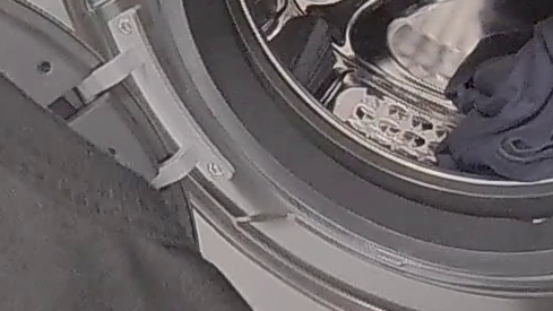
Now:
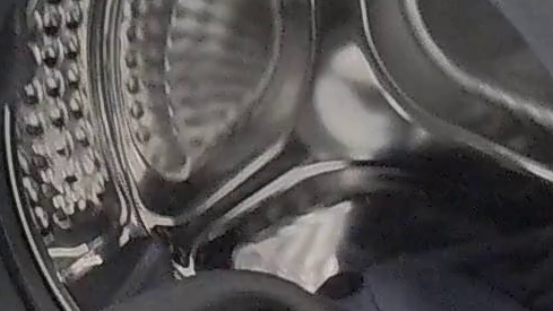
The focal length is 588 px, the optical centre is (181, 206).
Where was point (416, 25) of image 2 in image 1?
out of view
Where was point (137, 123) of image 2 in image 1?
out of view
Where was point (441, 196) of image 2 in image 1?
out of view
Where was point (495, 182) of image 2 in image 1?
out of view
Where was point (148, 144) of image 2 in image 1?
out of view
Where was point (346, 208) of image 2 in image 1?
out of view
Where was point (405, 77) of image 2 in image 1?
out of view
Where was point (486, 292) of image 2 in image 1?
out of view
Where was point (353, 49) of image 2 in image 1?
out of view
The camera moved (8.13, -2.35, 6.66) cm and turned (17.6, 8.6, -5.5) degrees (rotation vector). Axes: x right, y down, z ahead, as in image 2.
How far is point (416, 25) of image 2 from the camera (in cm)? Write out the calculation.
Match in image 1: out of view, so can't triangulate
Depth ~ 38.3 cm
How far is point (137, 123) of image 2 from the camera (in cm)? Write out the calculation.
Match in image 1: out of view, so can't triangulate
Depth ~ 56.9 cm
